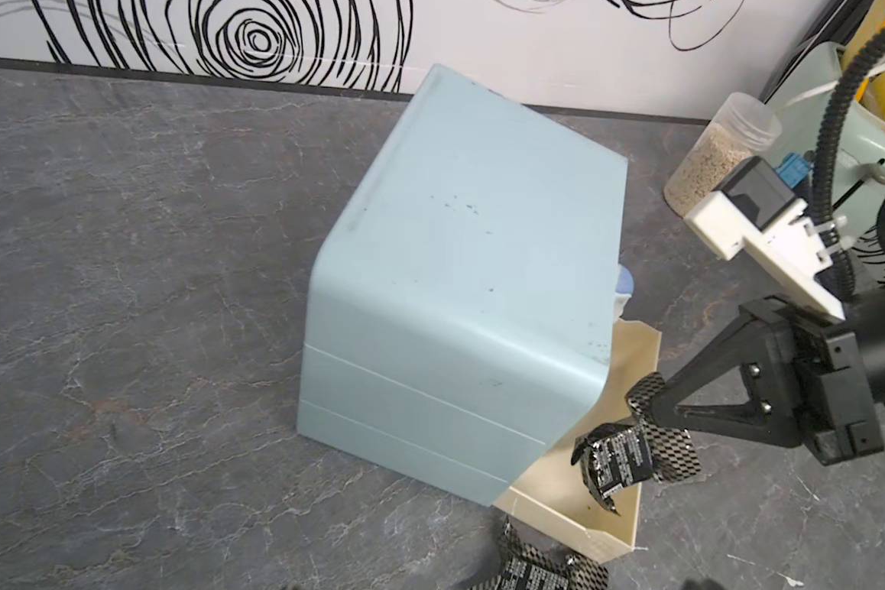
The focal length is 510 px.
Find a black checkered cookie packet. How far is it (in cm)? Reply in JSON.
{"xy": [622, 467], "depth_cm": 30.0}
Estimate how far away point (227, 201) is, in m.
0.404
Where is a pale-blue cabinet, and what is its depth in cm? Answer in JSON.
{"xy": [458, 295], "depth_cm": 21.4}
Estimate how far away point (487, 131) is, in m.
0.282
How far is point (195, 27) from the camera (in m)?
0.468
